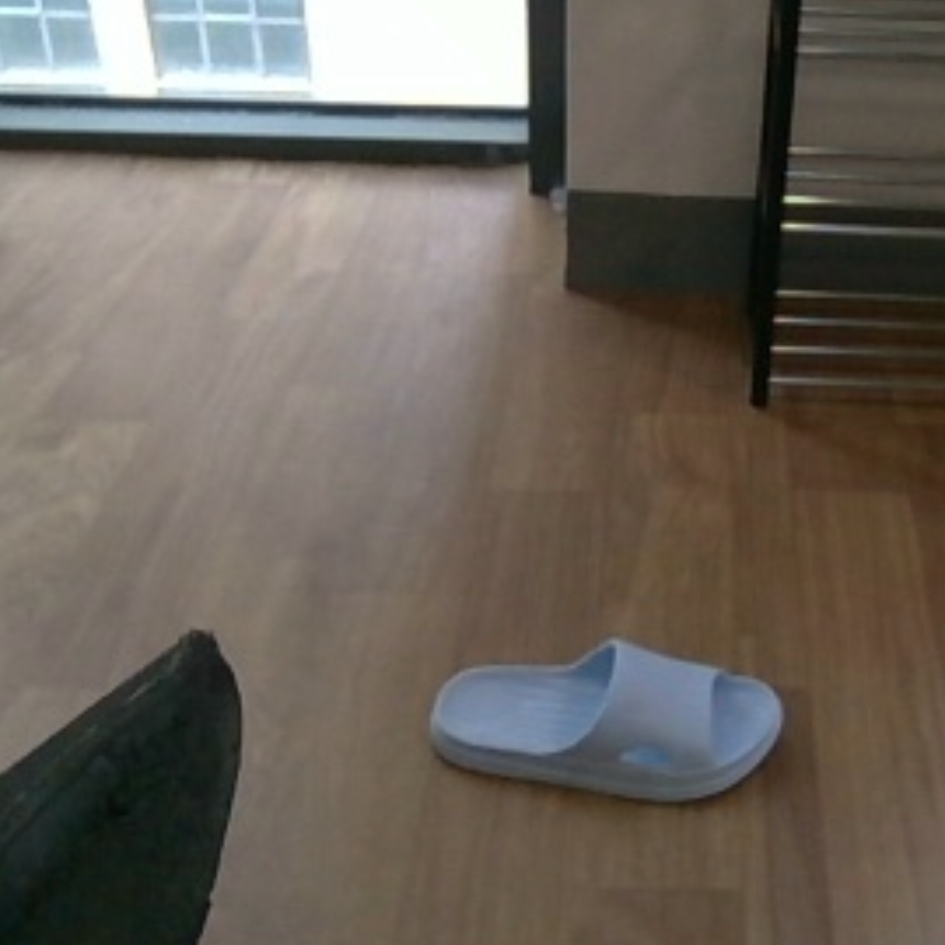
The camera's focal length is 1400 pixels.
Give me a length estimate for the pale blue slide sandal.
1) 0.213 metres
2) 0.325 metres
1

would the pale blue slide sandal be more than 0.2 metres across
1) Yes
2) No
2

